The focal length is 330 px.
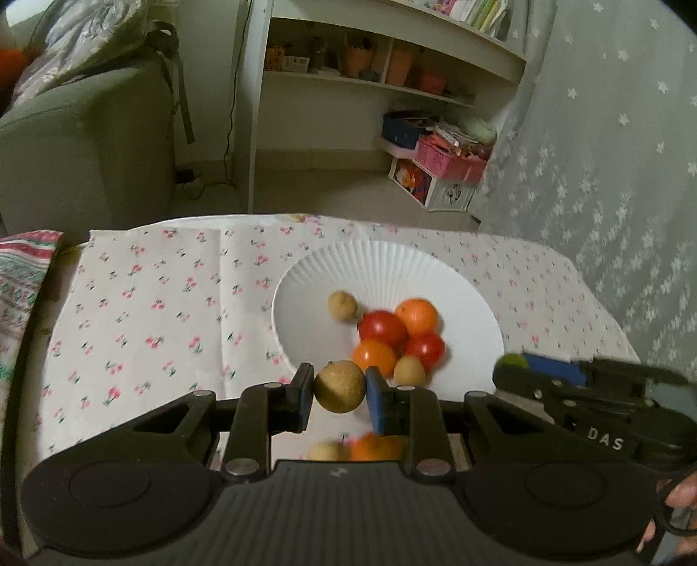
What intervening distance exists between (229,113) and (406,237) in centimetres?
91.3

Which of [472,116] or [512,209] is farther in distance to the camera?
[472,116]

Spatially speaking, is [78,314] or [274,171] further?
[274,171]

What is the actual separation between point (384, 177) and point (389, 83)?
47.7 cm

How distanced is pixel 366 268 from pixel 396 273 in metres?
0.03

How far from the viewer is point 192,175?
106.3cm

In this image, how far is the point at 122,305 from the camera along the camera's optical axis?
27.7 cm

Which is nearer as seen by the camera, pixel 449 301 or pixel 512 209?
pixel 449 301

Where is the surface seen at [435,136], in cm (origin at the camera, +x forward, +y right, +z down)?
(109.6, 37.4, -62.4)

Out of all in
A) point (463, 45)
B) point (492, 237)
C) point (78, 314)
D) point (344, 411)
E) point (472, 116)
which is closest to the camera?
point (344, 411)

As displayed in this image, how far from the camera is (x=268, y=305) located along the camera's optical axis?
1.025 ft

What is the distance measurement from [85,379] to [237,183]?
92.9cm

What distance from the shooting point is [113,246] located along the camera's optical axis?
1.036ft

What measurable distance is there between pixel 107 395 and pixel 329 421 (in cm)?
19.0

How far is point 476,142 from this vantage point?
107.2cm

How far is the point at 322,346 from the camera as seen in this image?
26.6cm

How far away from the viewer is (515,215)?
0.99 metres

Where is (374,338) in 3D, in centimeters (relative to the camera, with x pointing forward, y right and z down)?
(26.5, 3.0, 3.3)

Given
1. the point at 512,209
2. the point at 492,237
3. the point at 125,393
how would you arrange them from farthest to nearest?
the point at 512,209 → the point at 492,237 → the point at 125,393

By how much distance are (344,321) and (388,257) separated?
0.301ft

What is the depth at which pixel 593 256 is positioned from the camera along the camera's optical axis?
738 mm

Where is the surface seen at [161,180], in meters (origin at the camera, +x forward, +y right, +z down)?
(0.651, -0.420, -0.281)

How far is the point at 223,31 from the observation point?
0.75m
